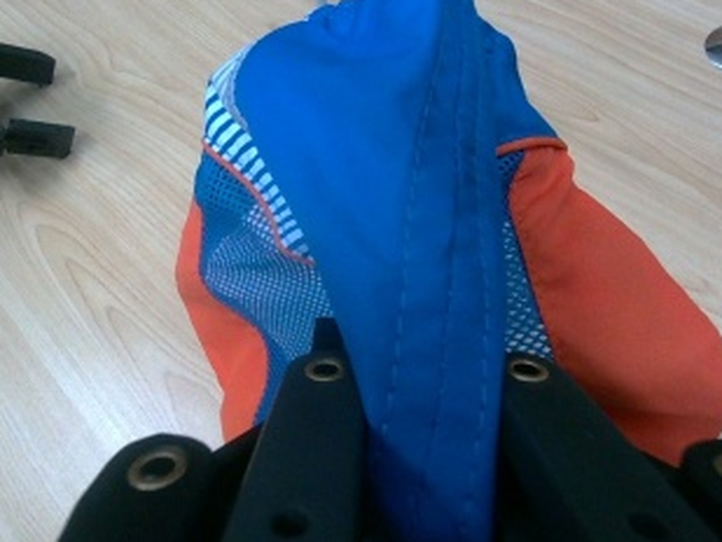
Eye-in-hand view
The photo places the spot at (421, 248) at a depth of 8 centimetres.
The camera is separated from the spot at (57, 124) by 33 centimetres.
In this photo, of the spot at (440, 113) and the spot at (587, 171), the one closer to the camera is the spot at (440, 113).
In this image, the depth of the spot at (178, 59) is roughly 38 centimetres.
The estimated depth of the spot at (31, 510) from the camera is 25 centimetres.
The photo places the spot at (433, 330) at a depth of 8 centimetres.
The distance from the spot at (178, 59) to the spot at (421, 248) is 37 centimetres.
